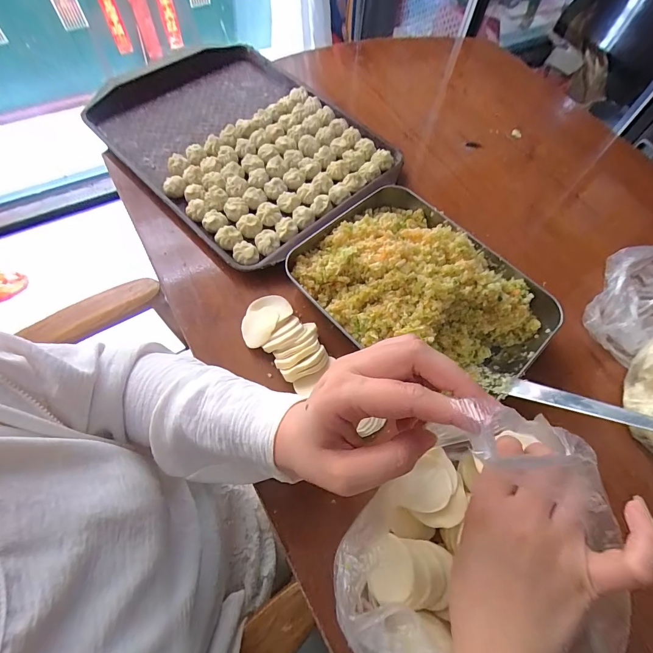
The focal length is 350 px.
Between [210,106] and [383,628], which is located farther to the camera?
[210,106]

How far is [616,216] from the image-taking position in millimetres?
754

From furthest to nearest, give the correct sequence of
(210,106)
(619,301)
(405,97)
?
(405,97) → (210,106) → (619,301)

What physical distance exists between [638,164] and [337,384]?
2.764 feet

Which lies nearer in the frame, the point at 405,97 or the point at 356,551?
the point at 356,551

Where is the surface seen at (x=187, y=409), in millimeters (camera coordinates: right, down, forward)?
(-115, 69, 294)

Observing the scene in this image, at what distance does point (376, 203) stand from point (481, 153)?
24.2cm

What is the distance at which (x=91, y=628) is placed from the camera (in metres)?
0.211

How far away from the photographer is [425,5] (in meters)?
1.241

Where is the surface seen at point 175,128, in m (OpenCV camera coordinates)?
(-0.226, -0.295, 0.530)

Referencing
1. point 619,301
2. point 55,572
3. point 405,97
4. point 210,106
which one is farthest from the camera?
point 405,97

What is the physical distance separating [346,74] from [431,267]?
22.10 inches

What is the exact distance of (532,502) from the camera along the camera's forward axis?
217mm

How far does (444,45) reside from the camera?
0.786 meters

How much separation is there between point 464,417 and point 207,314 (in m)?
0.314

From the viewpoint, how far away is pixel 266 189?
1.526ft

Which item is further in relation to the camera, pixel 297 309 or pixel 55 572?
pixel 297 309

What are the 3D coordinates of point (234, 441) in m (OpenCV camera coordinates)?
(-0.071, 0.089, 0.273)

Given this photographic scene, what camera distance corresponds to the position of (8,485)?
0.220m

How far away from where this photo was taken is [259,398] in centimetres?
28.0

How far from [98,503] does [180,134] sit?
1.623 ft

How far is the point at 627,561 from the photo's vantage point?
18.3cm

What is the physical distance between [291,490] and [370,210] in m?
0.321
